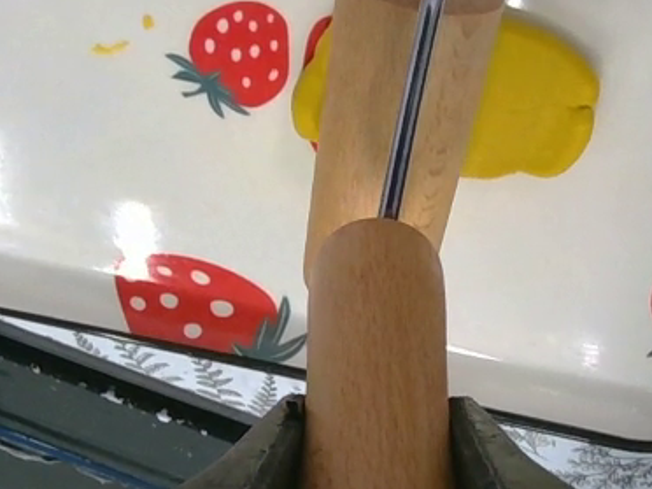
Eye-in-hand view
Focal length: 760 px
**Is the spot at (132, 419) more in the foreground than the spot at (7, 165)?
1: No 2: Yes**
1

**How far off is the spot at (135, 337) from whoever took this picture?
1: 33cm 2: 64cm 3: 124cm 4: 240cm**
1

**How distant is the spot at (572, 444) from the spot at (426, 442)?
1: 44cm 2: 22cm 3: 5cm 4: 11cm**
2

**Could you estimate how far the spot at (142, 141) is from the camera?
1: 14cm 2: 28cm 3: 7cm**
2

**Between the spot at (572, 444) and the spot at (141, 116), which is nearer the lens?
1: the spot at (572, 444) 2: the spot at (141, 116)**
2

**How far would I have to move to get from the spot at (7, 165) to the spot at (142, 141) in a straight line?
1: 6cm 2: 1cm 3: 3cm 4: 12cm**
1

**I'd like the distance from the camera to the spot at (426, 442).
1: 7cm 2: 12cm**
2

